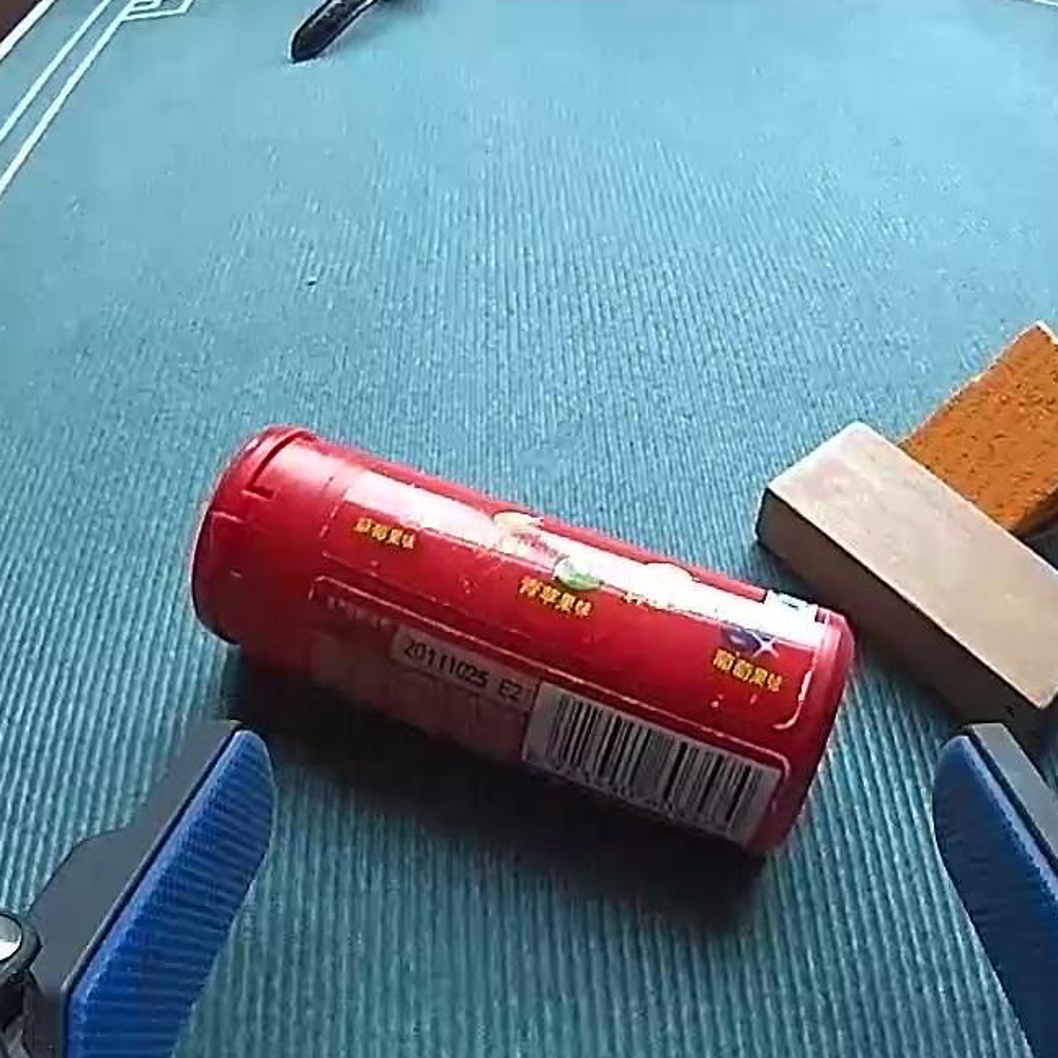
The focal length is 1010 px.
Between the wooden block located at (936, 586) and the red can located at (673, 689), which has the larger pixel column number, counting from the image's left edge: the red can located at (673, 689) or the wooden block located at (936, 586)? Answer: the wooden block
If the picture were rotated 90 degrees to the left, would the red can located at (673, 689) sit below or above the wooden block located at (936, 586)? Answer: below
